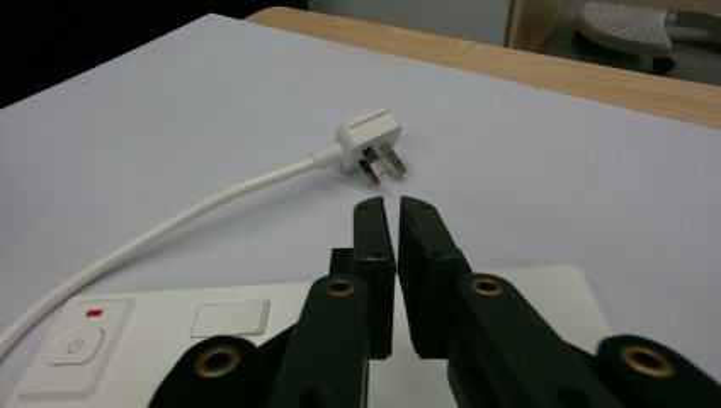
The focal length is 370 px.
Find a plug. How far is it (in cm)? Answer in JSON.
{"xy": [366, 135], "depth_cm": 20.3}
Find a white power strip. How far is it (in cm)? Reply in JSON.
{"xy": [121, 335], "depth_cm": 14.2}
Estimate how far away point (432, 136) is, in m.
0.246
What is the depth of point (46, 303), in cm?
18.0
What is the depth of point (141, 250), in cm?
20.4
